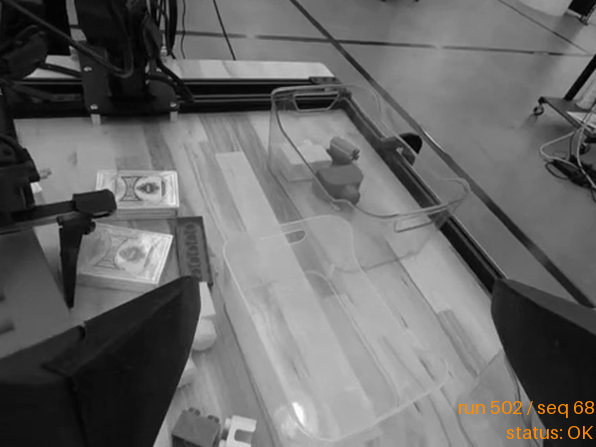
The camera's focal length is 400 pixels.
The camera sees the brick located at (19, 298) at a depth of 34.9 centimetres.
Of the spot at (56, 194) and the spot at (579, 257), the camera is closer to the spot at (56, 194).
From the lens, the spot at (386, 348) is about 42.6 centimetres away.
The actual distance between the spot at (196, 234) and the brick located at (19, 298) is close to 17.4 centimetres.
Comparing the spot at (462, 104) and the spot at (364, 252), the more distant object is the spot at (462, 104).
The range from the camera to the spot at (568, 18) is 515.3 centimetres.
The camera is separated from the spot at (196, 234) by 45.9 centimetres.
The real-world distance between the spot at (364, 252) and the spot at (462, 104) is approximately 294.3 centimetres.
